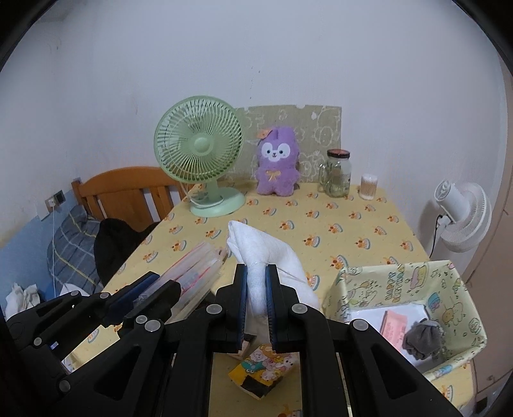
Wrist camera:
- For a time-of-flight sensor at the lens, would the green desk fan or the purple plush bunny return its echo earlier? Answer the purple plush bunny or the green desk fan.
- The green desk fan.
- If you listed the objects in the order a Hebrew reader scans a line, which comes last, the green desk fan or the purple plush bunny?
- The green desk fan.
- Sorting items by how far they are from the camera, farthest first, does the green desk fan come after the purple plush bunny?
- Yes.
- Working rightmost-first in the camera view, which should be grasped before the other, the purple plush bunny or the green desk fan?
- The purple plush bunny.
